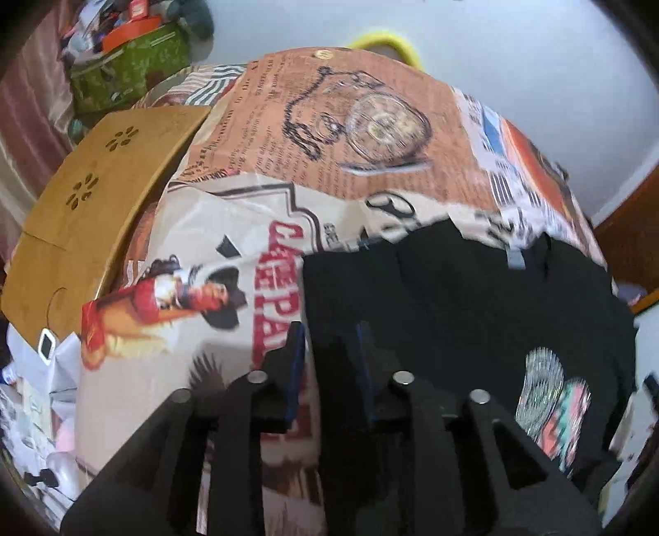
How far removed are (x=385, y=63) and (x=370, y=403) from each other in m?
0.562

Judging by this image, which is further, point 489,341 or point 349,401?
point 489,341

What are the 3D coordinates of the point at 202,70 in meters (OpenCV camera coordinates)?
(-0.378, -0.571, 0.503)

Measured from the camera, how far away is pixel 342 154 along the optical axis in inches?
12.73

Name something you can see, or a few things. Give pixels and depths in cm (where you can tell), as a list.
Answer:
- wooden lap tray [95,198]
- T-shirt [453,297]: 17.7 cm
- bedspread [330,165]: 31.0 cm
- green bag [128,70]

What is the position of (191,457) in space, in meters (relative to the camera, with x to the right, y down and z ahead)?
(-0.038, 0.053, 0.047)

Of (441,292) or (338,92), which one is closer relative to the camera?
(441,292)

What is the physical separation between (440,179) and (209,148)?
0.971 ft

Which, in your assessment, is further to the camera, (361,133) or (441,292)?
(361,133)

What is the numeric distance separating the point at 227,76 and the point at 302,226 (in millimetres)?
555

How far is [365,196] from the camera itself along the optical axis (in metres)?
0.300

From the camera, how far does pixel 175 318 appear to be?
164mm

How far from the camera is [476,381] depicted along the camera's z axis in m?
0.141

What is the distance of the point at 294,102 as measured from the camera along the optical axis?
32.9 centimetres

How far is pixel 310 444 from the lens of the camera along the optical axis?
12.7 centimetres

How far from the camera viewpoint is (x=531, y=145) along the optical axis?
396 mm

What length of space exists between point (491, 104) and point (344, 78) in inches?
44.57

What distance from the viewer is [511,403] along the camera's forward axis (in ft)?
0.439
